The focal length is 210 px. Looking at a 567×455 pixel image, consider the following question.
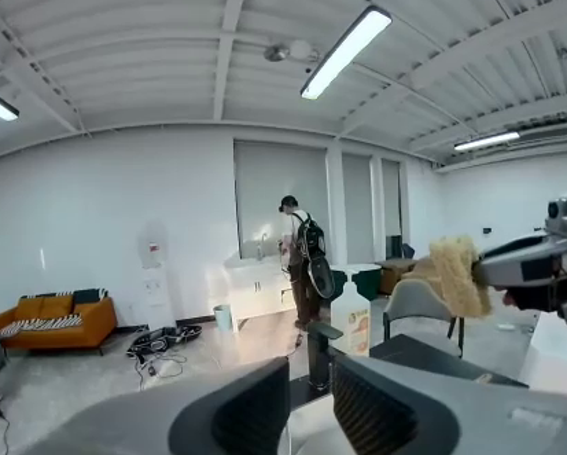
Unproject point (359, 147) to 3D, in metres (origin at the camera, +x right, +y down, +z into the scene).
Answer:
(1.263, -1.385, 3.321)

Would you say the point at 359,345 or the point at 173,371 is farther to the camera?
the point at 173,371

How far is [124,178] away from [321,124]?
2669 mm

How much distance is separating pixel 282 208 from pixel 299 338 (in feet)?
4.813

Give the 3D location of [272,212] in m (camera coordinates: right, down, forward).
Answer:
(-0.156, -0.215, 2.928)

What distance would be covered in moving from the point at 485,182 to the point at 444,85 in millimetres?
2414

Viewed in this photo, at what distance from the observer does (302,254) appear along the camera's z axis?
7.034 feet

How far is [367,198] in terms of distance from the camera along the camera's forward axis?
11.402 feet

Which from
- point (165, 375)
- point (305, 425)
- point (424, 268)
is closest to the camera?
point (305, 425)

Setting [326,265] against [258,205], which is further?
[258,205]

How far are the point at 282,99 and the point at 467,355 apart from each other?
3287 millimetres

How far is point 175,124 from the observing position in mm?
2421

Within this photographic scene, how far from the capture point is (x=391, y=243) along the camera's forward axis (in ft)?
11.855

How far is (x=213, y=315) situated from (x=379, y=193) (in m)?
3.273

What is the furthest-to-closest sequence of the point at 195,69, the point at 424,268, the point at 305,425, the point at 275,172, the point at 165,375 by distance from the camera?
the point at 275,172
the point at 424,268
the point at 195,69
the point at 165,375
the point at 305,425

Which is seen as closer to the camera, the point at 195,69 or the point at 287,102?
the point at 195,69

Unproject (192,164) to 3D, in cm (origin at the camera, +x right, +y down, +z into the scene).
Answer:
(-113.7, -80.4, 249.7)

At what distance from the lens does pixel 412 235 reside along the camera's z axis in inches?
139.37

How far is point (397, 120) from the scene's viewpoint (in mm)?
2631

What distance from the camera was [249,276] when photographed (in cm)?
226.9

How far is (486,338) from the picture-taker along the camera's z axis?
1274 millimetres

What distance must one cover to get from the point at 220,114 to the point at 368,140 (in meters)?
2.233

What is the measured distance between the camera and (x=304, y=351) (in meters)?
1.715
